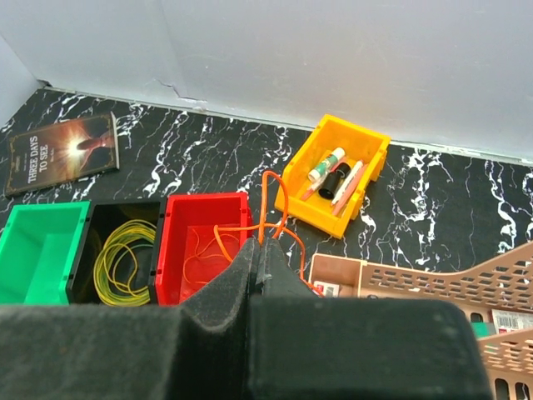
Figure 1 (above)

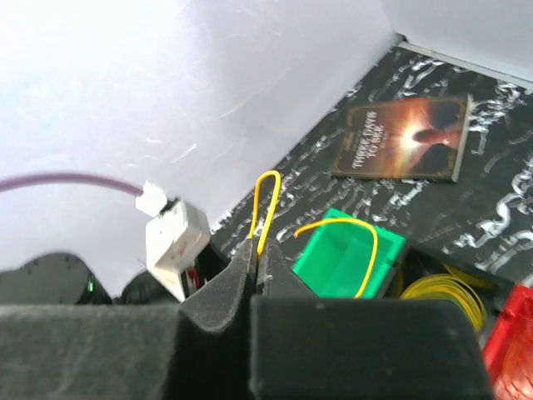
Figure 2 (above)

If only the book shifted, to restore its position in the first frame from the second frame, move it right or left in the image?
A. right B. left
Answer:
B
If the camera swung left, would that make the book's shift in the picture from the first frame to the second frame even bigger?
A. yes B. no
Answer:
A
